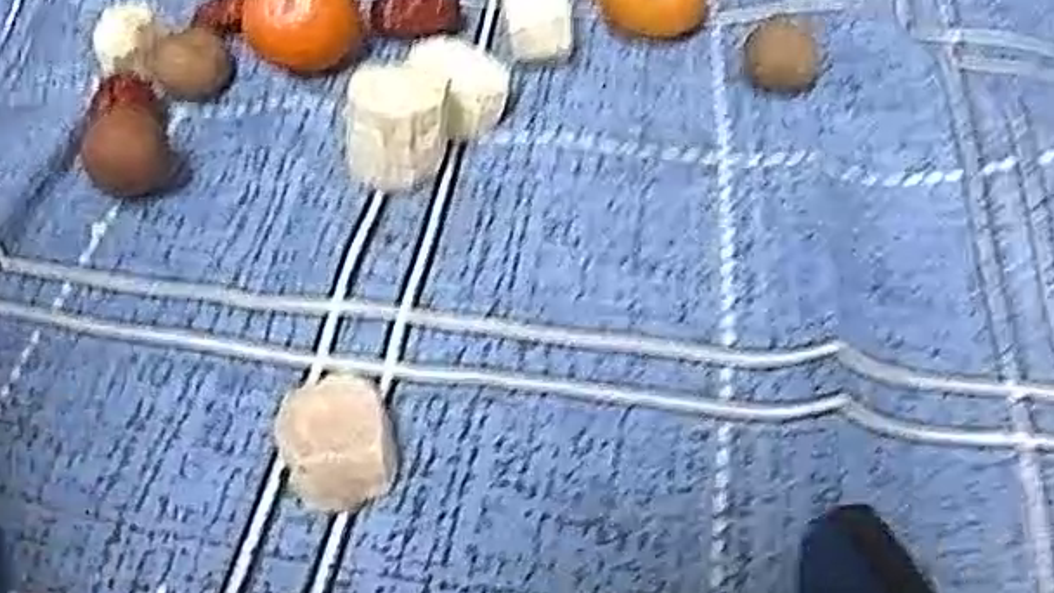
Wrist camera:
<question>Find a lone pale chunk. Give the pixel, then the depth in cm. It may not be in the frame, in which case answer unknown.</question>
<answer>(337, 444), 19 centimetres</answer>
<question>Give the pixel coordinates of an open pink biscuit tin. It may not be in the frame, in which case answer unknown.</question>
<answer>unknown</answer>
